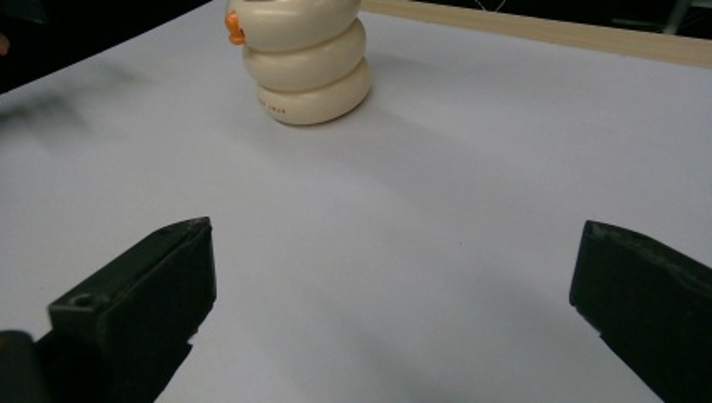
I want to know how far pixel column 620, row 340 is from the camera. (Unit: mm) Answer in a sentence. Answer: The distance from the camera to pixel column 620, row 340 is 74 millimeters.
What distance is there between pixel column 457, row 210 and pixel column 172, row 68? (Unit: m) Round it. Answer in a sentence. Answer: The actual distance between pixel column 457, row 210 and pixel column 172, row 68 is close to 0.40 meters.
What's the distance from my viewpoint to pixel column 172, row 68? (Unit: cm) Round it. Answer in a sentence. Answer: Pixel column 172, row 68 sits 45 centimeters from the camera.
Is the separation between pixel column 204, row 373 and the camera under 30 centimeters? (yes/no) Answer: Yes
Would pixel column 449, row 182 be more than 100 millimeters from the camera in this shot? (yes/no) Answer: Yes
